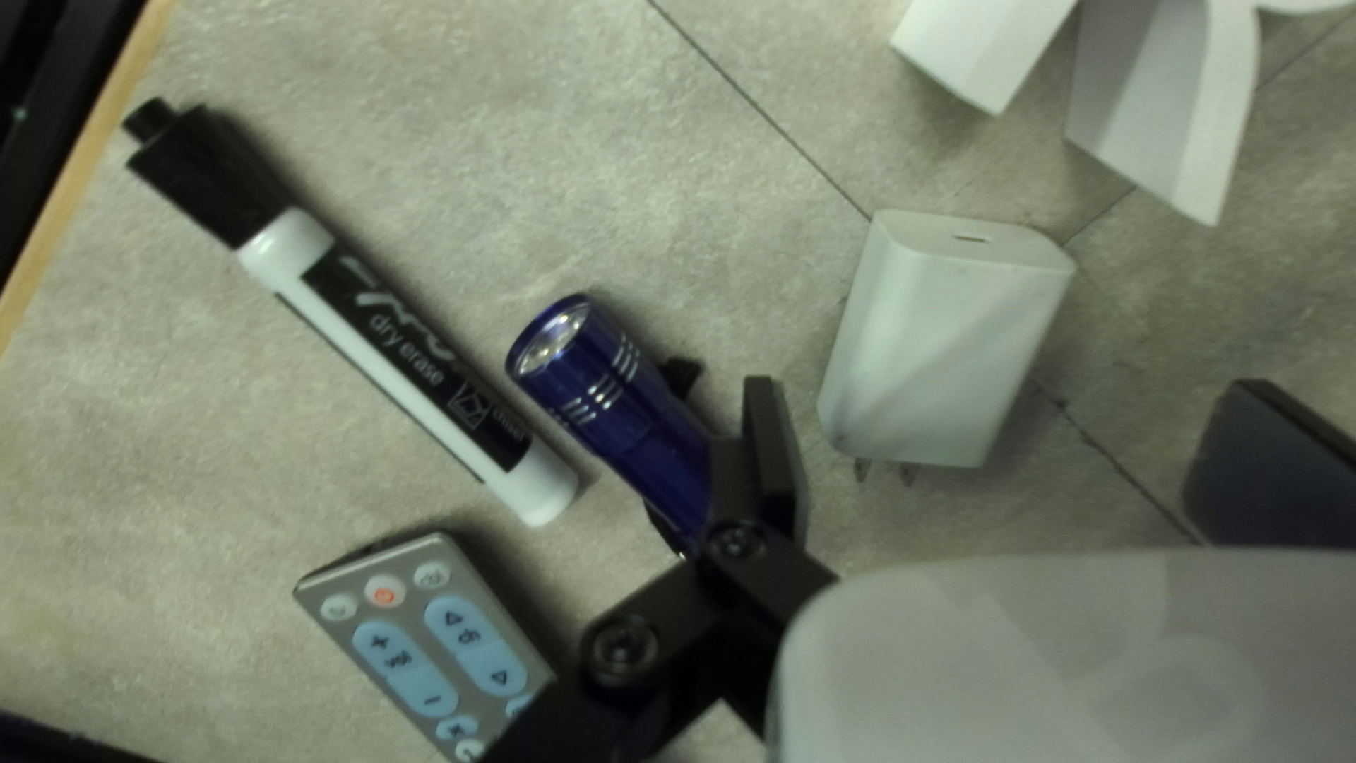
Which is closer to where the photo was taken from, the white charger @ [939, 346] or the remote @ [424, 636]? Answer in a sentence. The nearer to the camera, of the white charger @ [939, 346] and the remote @ [424, 636], is the white charger.
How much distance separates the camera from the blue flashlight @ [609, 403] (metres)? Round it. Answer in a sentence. Looking through the camera, the blue flashlight @ [609, 403] is about 0.16 metres away.
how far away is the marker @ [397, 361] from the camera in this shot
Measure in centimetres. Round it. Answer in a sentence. In camera coordinates, the marker @ [397, 361] has a depth of 16 centimetres.
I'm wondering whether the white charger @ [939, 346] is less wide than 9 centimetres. yes
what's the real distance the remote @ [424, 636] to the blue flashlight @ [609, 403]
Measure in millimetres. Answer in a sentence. The blue flashlight @ [609, 403] lies at a distance from the remote @ [424, 636] of about 98 millimetres.
